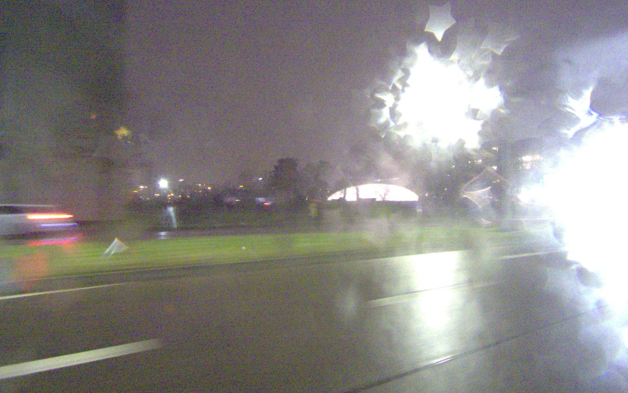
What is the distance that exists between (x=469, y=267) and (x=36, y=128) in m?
27.4

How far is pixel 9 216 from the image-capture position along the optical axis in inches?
546

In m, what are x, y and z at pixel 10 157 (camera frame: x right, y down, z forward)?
(-19.72, -2.43, 21.93)

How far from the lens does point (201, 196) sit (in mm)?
49384

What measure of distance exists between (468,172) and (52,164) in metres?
35.2

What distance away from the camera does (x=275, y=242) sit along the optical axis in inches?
376

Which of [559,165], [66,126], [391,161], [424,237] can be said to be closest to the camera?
[424,237]

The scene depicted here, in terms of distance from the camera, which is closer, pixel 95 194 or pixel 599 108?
pixel 599 108

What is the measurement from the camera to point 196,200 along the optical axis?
155ft

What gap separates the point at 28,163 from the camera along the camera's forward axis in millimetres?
22418

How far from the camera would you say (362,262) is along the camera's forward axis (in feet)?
26.1

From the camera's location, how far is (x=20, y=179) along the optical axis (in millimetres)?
22198

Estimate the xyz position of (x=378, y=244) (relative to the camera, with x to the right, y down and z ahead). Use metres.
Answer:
(1.74, 1.24, 9.10)

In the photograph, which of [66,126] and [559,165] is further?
[559,165]

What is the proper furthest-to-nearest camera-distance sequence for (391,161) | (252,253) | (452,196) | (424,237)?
1. (452,196)
2. (391,161)
3. (424,237)
4. (252,253)

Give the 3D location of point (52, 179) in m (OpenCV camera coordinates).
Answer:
(-17.89, -1.11, 23.04)

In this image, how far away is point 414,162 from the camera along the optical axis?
97.1 feet

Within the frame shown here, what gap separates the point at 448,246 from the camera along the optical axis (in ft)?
33.5

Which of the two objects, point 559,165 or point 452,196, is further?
point 559,165

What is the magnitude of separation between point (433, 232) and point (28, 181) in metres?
25.4

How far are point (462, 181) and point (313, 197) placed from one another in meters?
16.4

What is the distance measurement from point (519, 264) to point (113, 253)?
367 inches

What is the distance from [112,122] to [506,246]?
26133 mm
